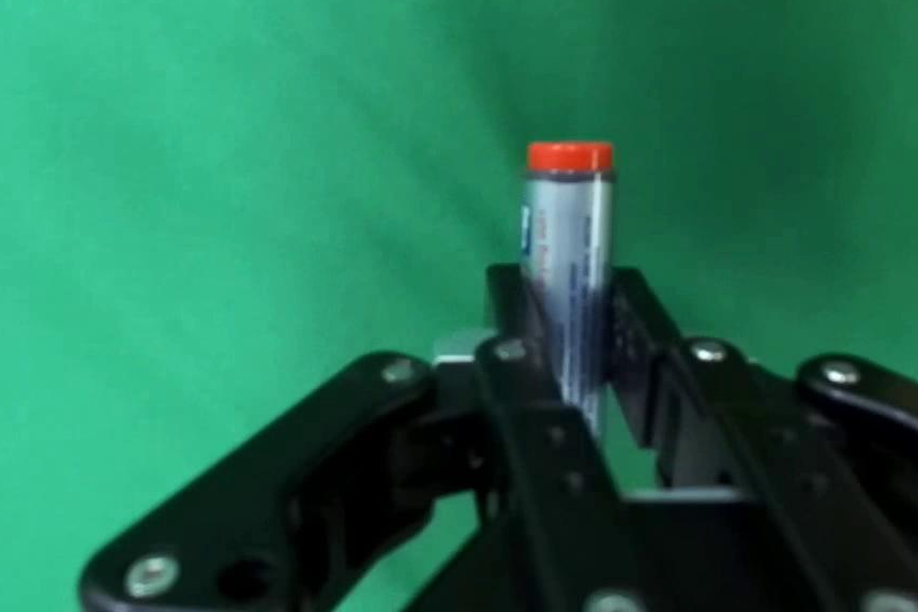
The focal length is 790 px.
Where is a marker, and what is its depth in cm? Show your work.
Location: (568, 192)
Edge pixels: (530, 286), (607, 289)
Apparent size = √((607 - 530)² + (289 - 286)²) = 77 px
True size ≈ 1.6 cm
Depth = focal length · true size / apparent size = 790 · 1.6 / 77 = 16.4 cm
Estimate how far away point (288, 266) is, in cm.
19.7
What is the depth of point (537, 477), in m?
0.09
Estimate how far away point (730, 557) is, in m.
0.09
